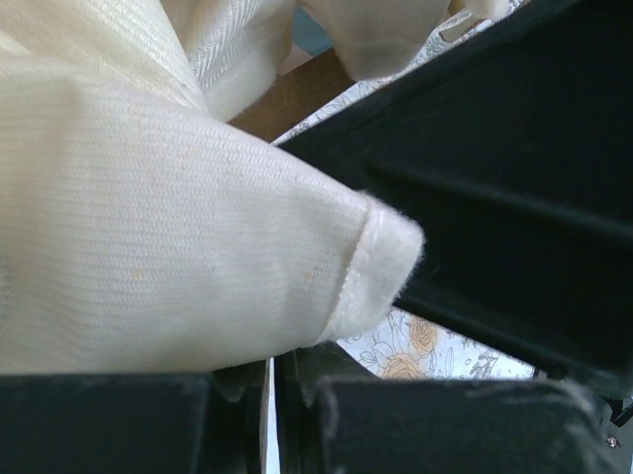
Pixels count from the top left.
From this vantage point, how far off is pixel <427, 229>?
Answer: 3.3 inches.
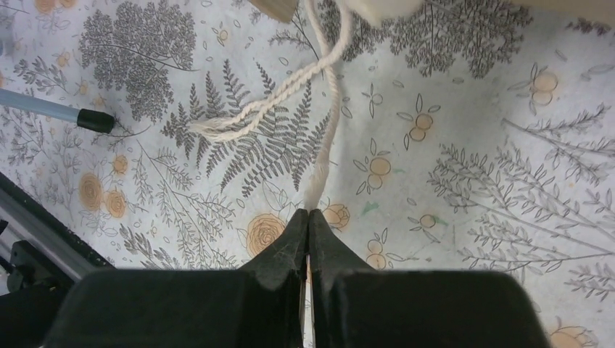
From this vantage point, how far off is pixel <571, 245>?
Answer: 6.2 inches.
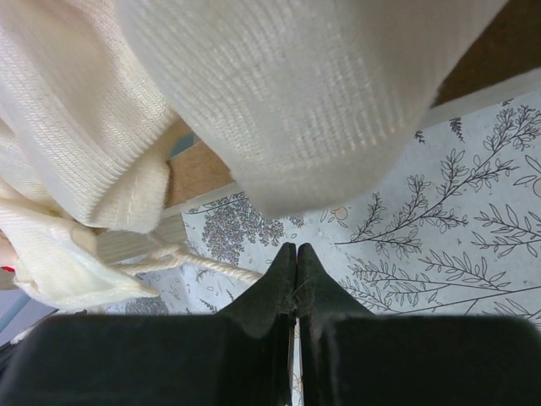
From this vantage point, how far off is pixel <483, 208>?
Answer: 6.2 inches.
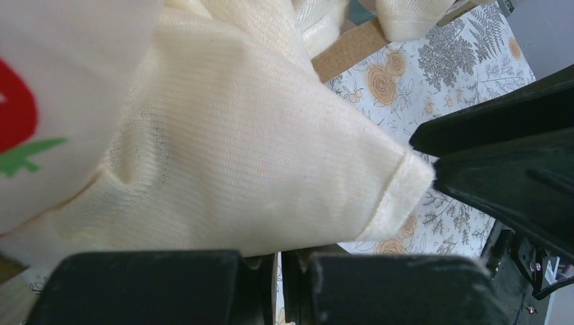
From this vantage point, how far off is pixel <334, 49>?
Answer: 4.1 inches.
